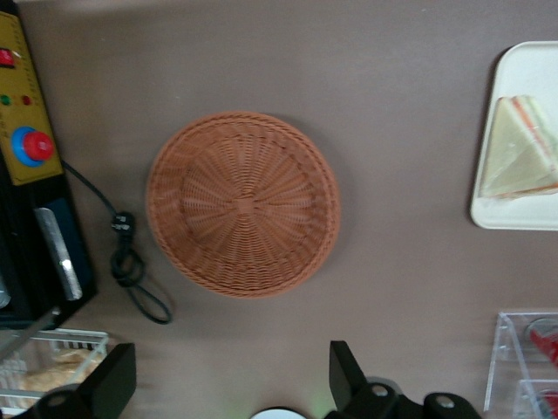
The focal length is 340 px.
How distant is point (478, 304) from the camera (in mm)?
583

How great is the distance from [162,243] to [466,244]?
1.615 ft

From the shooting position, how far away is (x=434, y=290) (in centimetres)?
58.2

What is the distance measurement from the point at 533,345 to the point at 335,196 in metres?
0.46

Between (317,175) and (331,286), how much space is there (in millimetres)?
213

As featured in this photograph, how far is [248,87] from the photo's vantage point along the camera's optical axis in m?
0.51

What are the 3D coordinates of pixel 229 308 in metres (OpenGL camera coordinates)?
(-0.096, -0.176, -0.629)

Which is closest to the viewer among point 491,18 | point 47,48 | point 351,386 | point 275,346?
point 351,386

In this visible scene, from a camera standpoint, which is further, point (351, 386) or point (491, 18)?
point (491, 18)

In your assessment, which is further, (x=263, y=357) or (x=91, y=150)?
(x=263, y=357)

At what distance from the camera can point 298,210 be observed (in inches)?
21.41

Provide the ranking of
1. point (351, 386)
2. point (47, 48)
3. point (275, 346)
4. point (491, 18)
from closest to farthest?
1. point (351, 386)
2. point (491, 18)
3. point (47, 48)
4. point (275, 346)

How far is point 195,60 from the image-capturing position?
501 millimetres

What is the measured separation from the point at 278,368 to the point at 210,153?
43.3 centimetres

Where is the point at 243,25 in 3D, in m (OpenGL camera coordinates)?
(-0.054, 0.269, -0.482)

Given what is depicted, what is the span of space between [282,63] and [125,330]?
1.880 ft

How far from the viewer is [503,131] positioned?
49.2cm

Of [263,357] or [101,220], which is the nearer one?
[101,220]

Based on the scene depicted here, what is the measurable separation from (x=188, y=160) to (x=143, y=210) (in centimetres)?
13.4

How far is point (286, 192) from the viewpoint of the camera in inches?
21.06

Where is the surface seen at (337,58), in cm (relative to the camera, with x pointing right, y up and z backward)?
(8.1, 22.4, -48.4)

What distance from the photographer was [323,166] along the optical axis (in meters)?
0.48

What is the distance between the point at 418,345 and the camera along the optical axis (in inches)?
24.31
